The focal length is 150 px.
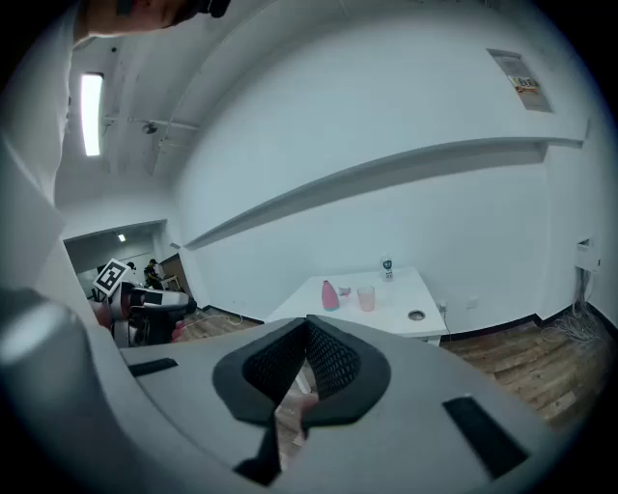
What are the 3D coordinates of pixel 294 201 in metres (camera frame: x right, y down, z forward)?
(-0.104, -0.377, 1.213)

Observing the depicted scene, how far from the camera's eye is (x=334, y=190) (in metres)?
1.030

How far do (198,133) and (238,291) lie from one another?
99.53 inches

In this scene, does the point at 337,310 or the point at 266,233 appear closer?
the point at 337,310

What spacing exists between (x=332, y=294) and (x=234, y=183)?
1405 millimetres

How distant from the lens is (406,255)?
0.873 metres

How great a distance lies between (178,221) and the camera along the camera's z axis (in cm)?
252.7

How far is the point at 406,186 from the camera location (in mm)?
791

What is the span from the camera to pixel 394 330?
1.398 ft

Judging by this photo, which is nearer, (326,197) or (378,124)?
(378,124)

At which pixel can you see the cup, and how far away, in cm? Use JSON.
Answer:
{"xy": [365, 298], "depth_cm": 56.5}

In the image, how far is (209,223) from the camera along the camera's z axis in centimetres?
176.4

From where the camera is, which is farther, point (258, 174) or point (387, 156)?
point (258, 174)

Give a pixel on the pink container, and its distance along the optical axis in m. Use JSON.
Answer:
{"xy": [330, 296], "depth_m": 0.659}

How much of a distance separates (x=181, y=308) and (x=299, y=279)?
120.3 centimetres

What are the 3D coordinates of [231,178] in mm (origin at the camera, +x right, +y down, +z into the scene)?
(-796, -698, 1360)

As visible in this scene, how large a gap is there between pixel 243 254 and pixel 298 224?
0.901m

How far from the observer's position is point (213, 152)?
1.458 metres

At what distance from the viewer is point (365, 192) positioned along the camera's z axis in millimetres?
927
